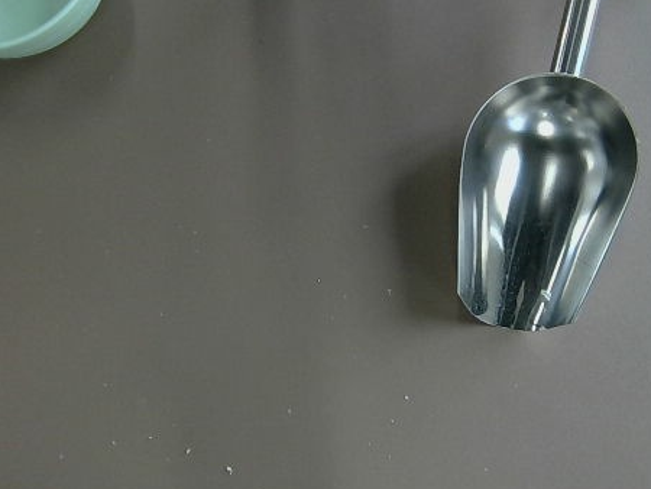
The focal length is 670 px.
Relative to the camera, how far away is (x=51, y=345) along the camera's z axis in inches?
16.58

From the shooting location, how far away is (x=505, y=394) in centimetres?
39.0

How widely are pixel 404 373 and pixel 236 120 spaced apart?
0.19m

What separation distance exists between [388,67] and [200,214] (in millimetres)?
149

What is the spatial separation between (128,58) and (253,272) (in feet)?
0.53

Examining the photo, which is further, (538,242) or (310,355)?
(310,355)

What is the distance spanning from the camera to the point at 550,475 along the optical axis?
38.2cm

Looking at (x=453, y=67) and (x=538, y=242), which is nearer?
(x=538, y=242)

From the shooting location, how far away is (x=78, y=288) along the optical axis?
0.42 m

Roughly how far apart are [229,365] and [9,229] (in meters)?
0.16

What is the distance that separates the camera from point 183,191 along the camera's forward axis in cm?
42.2

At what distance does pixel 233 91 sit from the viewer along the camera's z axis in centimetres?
42.6

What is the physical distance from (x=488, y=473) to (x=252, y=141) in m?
0.24

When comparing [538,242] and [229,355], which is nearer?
[538,242]

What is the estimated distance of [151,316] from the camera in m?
0.42

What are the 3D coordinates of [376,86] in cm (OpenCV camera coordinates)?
(3.2, -10.0, 41.7)

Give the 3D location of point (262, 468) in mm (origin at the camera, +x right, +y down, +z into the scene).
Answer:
(-37, 131, 400)

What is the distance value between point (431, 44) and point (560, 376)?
21.8 cm

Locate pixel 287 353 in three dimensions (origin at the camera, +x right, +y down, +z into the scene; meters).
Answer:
(-0.023, 0.066, 0.406)

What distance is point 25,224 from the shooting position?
43.1 cm

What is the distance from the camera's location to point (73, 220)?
428 millimetres
